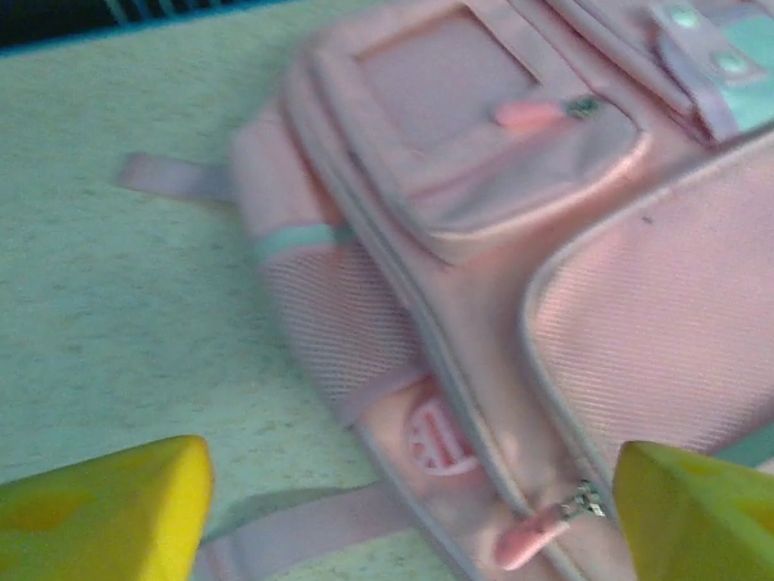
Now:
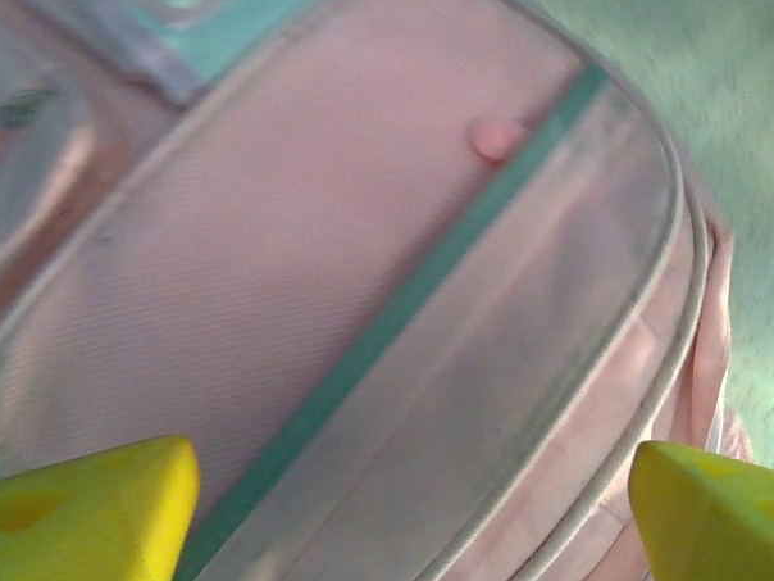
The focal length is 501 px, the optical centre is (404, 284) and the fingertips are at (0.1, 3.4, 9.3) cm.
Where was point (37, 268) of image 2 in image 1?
[589, 223]
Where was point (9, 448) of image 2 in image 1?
[542, 345]
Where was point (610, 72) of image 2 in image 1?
out of view
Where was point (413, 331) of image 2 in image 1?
out of view
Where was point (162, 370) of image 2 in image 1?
[668, 334]
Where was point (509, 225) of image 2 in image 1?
out of view
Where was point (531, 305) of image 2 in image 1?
out of view
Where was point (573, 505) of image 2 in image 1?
out of view
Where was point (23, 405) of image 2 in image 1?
[559, 318]
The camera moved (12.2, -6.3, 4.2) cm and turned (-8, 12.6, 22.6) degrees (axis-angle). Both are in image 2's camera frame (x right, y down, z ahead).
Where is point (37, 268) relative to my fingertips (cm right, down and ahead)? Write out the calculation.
Match in image 1: (589, 223)
Lens distortion: small
Without the rotation = (589, 223) rotated by (8, -12.6, -22.6) degrees = (428, 111)
Disparity in x = 428 - 37 = 391 px
Pixels from centre = 428 - 404 = 24 px
Depth = (focal length * move right - pixels from centre * move ahead) / disparity = (501 * 12.2 - 24 * 4.2) / 391 = (6112.2 - 100.8) / 391 = 6011.4 / 391 = 15.4 cm
Right of the camera: about -11.5 cm
Down from the camera: about -0.5 cm
From the fingertips = (right, down, depth) - fingertips = (-11.5, -0.5, 15.4) - (0.1, 3.4, 9.3) = (-11.6, -3.9, 6.1) cm
If I closed now, would that point be between the fingertips? no
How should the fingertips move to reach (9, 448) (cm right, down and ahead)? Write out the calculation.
Match in image 1: (542, 345)
Lens distortion: small
Without the rotation = (542, 345) rotated by (8, -12.6, -22.6) degrees = (430, 241)
Disparity in x = 430 - 9 = 421 px
Pixels from centre = 430 - 404 = 26 px
Depth = (focal length * move right - pixels from centre * move ahead) / disparity = (501 * 12.2 - 26 * 4.2) / 421 = (6112.2 - 109.2) / 421 = 6003 / 421 = 14.3 cm
Right of the camera: about -11.5 cm
Down from the camera: about 4.8 cm
From the fingertips = (right, down, depth) - fingertips = (-11.5, 4.8, 14.3) - (0.1, 3.4, 9.3) = (-11.6, 1.4, 5.0) cm
If I closed now, would that point be between the fingertips? no
